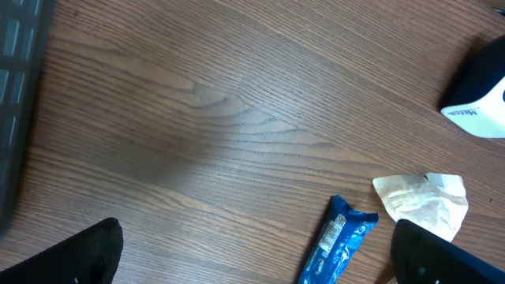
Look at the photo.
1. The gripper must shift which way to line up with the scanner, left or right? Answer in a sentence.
In this image, the scanner sits on the gripper's right.
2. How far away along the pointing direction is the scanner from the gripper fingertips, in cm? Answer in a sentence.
The forward distance from the fingertips along the tool axis to the scanner is 22.4 centimeters.
